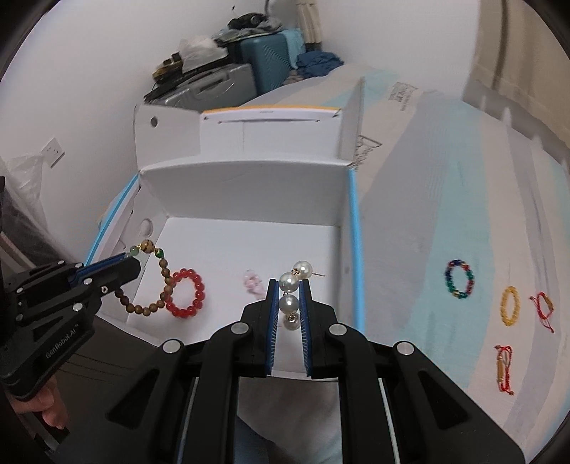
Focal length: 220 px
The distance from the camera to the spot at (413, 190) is 15.4 in.
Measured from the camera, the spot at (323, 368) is 2.4 in away.
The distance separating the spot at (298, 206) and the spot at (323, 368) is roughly 10.8 in.
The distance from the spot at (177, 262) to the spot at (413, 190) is 18.2 in.
